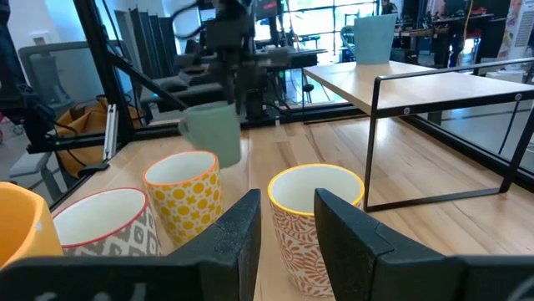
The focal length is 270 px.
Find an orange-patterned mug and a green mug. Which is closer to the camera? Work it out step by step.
Orange-patterned mug: at (294, 184), depth ≈ 27.7 cm
Green mug: at (209, 126), depth ≈ 41.7 cm
Depths: 27.7 < 41.7
Closer to the camera: orange-patterned mug
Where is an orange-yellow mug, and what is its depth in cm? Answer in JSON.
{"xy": [19, 216], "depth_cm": 10.0}
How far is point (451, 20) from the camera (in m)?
3.75
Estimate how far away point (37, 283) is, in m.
0.04
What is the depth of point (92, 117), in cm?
119.5
